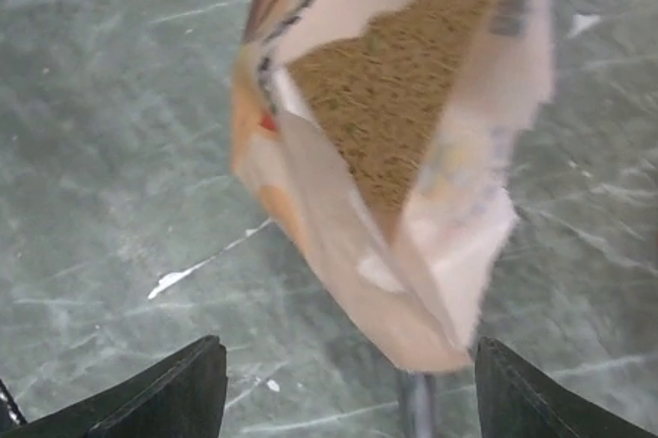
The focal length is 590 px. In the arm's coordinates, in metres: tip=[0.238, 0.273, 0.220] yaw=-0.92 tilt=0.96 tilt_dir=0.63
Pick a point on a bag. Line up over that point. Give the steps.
Bag: at (393, 75)
Spot straight below the gripper: (352, 338)
Error right in the picture ≈ 0.012 m
Error up in the picture ≈ 0.077 m
Picture right, in the arm's axes = (cos(yaw), sin(yaw)) = (cos(-0.92), sin(-0.92)) = (0.606, -0.796)
Picture up, in the arm's axes = (-sin(yaw), cos(yaw)) = (0.796, 0.606)
Move = error right · picture right + error up · picture up = 0.012 · (0.606, -0.796) + 0.077 · (0.796, 0.606) = (0.069, 0.037) m
Goal = tip + move = (0.238, 0.273) + (0.069, 0.037) = (0.307, 0.310) m
Length of the move = √(0.069² + 0.037²) = 0.078 m
Already lined up (within 0.02 m)? 0.078 ≥ 0.02, so no
